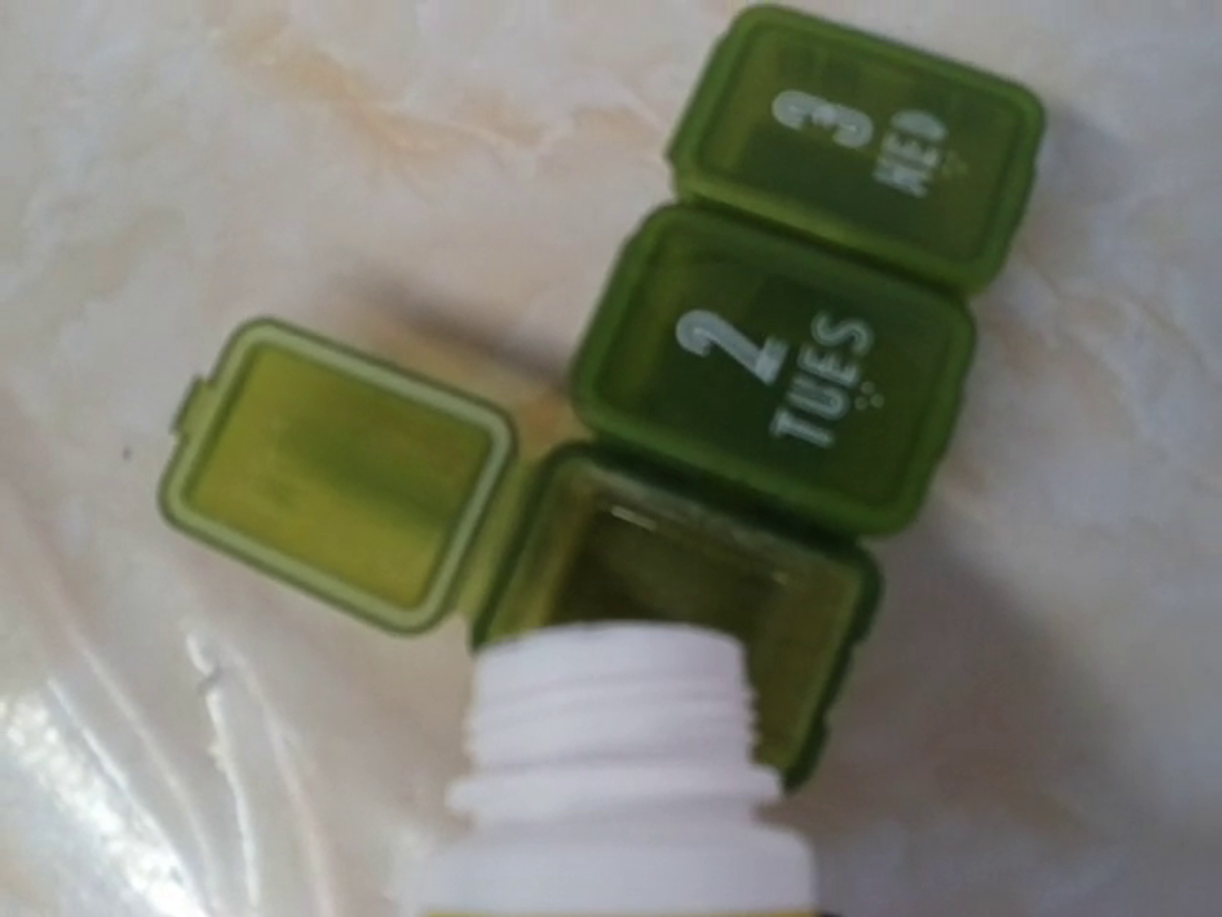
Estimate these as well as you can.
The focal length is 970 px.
Operator: Of right or left, which half of the picture lacks the lid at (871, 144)?
Robot: Left
Operator: Suppose wrapping paper unrolled sideways across the frame reached the white pill bottle at (613, 793) first and the lid second. Which edge, right or left, did it start at?
Robot: Left
Operator: Pulled directly away from the camera, would the lid lead the way ahead of the white pill bottle at (613, 793)?
Robot: Yes
Operator: With depth measured from the camera, does `depth(the lid) > depth(the white pill bottle at (613, 793))` hold?
Robot: Yes
